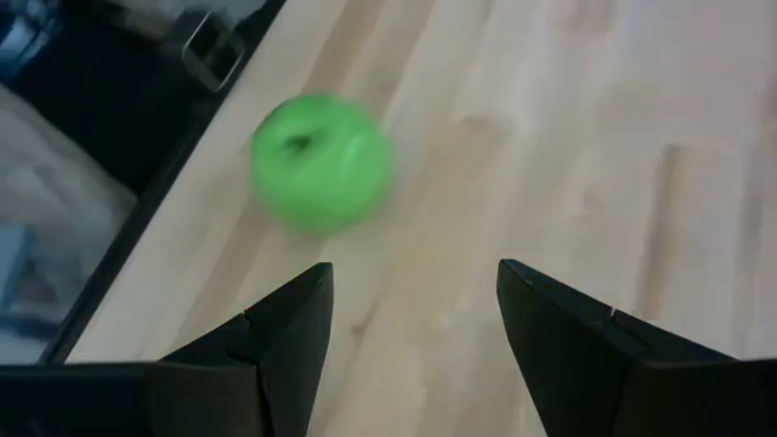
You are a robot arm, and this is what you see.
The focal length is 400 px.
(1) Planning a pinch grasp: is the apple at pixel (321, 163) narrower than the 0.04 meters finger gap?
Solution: no
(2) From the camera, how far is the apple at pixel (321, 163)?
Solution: The camera is 0.199 meters from the apple at pixel (321, 163).
